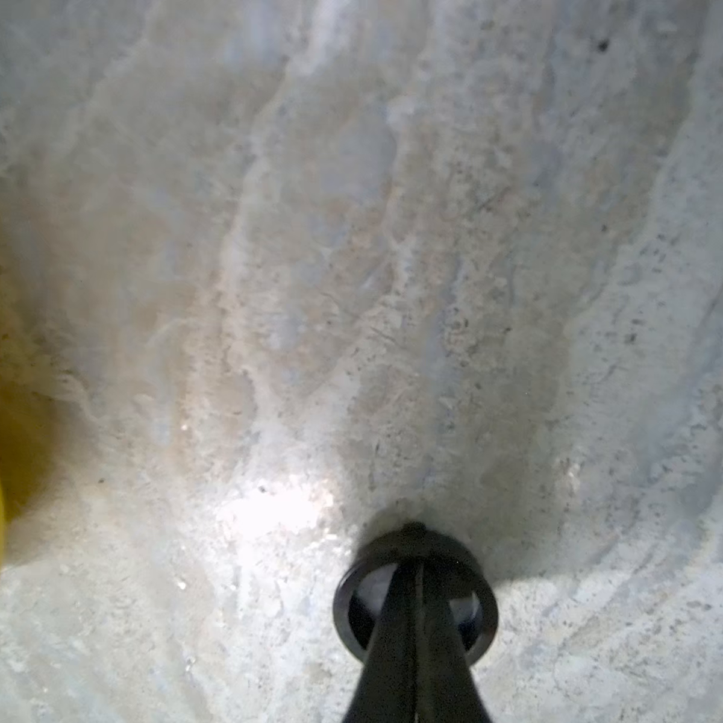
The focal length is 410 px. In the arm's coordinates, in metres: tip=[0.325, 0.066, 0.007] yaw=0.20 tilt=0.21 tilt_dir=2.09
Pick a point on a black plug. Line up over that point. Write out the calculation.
Black plug: at (355, 604)
Going straight down, the gripper lands at: (411, 570)
Error right in the image ~ -0.013 m
Error up in the image ~ -0.004 m
Image right, in the arm's axes = (cos(yaw), sin(yaw)) = (cos(0.20), sin(0.20)) = (0.980, 0.199)
Image up, in the arm's axes = (-sin(yaw), cos(yaw)) = (-0.199, 0.980)
Move = error right * image right + error up * image up = -0.013 * (0.980, 0.199) + (-0.004) * (-0.199, 0.980) = (-0.012, -0.007) m
New position = tip + move = (0.325, 0.066) + (-0.012, -0.007) = (0.313, 0.059) m
Distance to move = sqrt((-0.012)**2 + (-0.007)**2) = 0.014 m
Lined up before the move (within 0.02 m)? 0.014 < 0.02, so yes
